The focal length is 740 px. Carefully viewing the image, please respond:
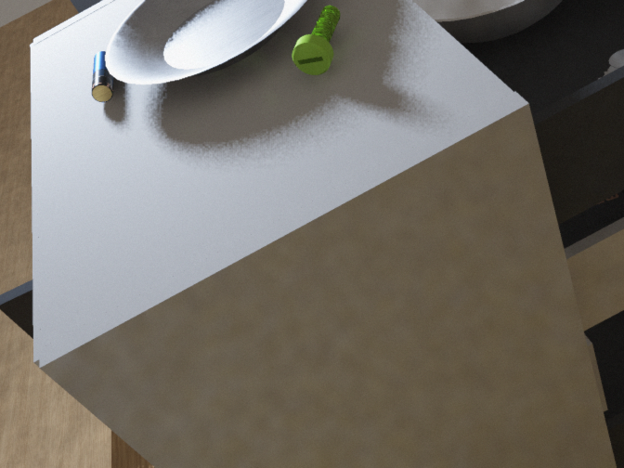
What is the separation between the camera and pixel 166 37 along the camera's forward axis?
0.537 m

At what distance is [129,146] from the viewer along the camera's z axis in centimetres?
46.3

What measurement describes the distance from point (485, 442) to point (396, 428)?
0.081m

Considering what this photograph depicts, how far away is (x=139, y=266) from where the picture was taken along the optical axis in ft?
1.237

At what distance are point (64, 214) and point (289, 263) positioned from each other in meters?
0.158

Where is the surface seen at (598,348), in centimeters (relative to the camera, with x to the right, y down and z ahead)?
(28.3, 11.3, 73.0)

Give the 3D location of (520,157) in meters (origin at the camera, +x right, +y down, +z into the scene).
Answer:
(0.102, -0.038, 0.363)

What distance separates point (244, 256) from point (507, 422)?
256 millimetres

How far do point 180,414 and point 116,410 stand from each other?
0.115ft

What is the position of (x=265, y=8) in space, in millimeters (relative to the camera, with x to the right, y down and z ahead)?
(-32, -155, 509)

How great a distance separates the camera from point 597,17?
0.543 m

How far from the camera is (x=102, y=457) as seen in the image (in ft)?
6.512

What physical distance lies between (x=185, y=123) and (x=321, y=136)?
4.19 inches

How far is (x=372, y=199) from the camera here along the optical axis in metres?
0.351

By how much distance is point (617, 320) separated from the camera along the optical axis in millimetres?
742

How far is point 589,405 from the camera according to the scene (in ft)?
1.718

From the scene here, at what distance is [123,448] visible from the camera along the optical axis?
3.443ft

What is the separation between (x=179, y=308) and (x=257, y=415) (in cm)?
9.9
